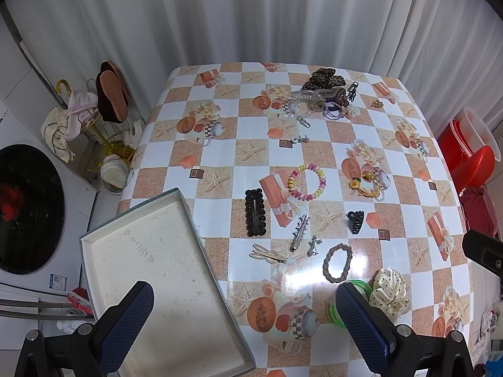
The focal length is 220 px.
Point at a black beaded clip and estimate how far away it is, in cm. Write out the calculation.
Location: (255, 217)
Endpoints: (254, 188), (256, 236)
Span in pixels = sqrt((256 - 254)^2 + (236 - 188)^2) = 48 px
True span: about 8.0 cm
Distance from the camera = focal length * true span / span in pixels = 220 * 8.0 / 48 = 36.7 cm
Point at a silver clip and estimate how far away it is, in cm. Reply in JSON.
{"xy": [299, 226], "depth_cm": 33.2}
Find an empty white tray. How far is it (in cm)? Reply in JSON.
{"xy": [159, 290], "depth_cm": 30.2}
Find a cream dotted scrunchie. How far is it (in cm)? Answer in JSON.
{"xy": [388, 291], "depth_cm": 25.1}
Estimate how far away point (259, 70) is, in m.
0.49
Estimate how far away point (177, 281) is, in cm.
30.7
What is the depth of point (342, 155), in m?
0.38
